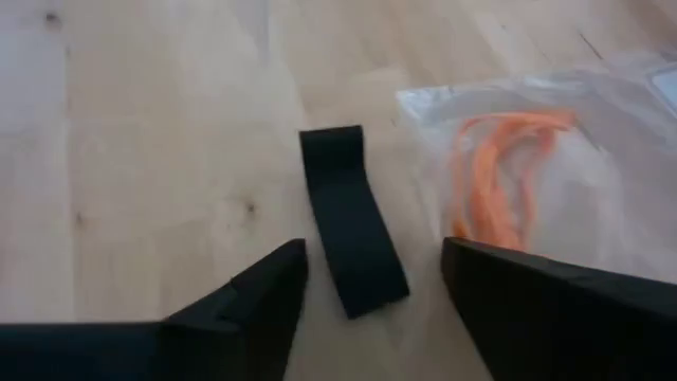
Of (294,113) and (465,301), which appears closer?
(465,301)

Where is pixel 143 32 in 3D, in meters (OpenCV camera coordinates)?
(-0.085, -0.069, 0.146)

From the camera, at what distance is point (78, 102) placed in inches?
5.19

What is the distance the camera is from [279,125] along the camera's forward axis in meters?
0.129

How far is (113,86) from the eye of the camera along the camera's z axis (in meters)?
0.135

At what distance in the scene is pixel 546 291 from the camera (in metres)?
0.065

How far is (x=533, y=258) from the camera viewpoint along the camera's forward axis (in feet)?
0.246

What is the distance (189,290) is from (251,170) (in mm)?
44

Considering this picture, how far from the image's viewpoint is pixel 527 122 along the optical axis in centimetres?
12.6

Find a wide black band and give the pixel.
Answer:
(351,220)

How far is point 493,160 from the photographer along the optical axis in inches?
4.78

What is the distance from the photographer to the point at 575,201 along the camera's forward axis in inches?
4.60

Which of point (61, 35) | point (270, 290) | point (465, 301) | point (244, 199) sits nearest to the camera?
point (270, 290)

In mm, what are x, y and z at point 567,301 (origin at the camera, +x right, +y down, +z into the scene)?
(40, 19, 60)

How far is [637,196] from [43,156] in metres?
0.211

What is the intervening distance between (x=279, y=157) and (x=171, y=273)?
5.2cm

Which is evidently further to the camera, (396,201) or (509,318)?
(396,201)

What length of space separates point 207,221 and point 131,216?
2.6 cm
